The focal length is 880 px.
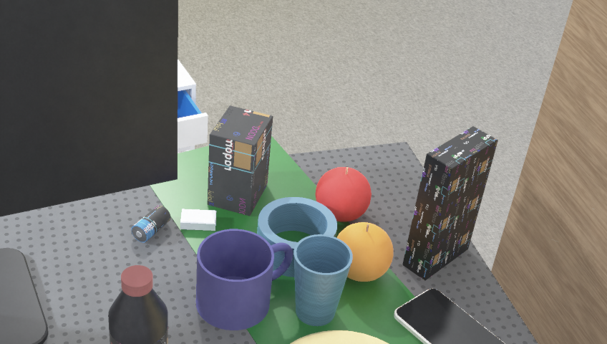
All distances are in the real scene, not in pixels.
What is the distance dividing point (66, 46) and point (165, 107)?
13.7 centimetres

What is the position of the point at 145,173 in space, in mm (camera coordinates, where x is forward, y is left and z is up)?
(1005, 180, -1)

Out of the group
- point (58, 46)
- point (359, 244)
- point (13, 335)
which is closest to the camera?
point (58, 46)

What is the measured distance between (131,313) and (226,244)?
0.226m

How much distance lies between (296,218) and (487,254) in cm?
133.3

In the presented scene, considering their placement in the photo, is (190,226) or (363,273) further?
(190,226)

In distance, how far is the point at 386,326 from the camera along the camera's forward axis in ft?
3.460

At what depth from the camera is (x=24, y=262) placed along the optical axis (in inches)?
42.20

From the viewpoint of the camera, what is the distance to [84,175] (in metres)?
0.970

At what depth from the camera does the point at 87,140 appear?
3.097 ft

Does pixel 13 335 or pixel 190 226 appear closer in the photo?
pixel 13 335

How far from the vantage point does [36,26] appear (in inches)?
33.12

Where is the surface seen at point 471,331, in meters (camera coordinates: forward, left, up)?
(1.050, -0.200, -0.189)

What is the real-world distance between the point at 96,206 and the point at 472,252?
1.660 ft

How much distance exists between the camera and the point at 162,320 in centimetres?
86.9

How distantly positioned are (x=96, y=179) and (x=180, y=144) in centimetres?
103.5

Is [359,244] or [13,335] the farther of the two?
[359,244]

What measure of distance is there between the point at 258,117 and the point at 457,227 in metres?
0.297

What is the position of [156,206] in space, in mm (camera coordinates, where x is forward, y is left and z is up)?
(1156, 193, -45)

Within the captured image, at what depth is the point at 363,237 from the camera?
1.075 meters

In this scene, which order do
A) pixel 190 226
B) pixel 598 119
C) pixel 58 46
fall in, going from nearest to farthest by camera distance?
pixel 58 46
pixel 190 226
pixel 598 119

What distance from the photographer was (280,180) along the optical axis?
1260 millimetres

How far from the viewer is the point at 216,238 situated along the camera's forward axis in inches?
41.10
